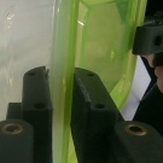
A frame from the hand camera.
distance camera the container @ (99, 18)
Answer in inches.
The depth is 7.3 in.
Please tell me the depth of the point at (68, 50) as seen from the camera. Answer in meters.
It's about 0.103 m away.
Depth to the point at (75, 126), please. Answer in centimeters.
9.8 cm from the camera.
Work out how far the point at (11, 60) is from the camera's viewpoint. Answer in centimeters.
Approximately 15.6 cm.
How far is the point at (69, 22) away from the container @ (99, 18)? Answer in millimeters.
~87 mm
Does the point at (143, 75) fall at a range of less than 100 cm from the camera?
Yes.
